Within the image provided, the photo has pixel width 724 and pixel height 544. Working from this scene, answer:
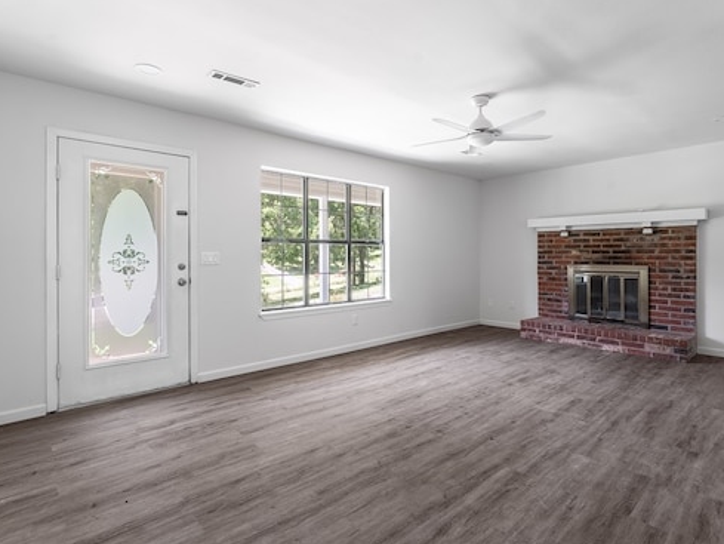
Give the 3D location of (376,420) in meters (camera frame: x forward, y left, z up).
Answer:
(3.22, -0.11, -1.05)

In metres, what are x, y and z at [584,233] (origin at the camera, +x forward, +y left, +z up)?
(5.90, -3.04, 0.53)

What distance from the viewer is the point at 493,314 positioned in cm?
712

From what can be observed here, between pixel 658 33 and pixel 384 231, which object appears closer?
pixel 658 33

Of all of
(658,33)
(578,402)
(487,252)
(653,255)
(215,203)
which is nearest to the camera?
(658,33)

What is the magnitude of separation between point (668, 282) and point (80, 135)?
6192 millimetres

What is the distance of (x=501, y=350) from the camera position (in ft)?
17.4

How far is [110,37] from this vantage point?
8.95ft

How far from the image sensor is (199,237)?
4254 millimetres

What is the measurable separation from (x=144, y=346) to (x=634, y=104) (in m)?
4.66

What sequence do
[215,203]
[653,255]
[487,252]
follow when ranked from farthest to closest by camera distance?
1. [487,252]
2. [653,255]
3. [215,203]

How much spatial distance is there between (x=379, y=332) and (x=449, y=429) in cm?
285

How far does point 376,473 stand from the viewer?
2.46 meters

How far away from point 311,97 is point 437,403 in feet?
8.67

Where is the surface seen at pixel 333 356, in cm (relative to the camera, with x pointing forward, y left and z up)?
(525, 31, -97)

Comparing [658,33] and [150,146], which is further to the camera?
[150,146]

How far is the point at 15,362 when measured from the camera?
3394mm

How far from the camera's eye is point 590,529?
6.22 feet

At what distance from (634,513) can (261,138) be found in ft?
14.0

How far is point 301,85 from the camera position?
11.1 feet

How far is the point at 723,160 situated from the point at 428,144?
133 inches

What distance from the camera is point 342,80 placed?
10.7ft

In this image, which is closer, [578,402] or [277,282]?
[578,402]
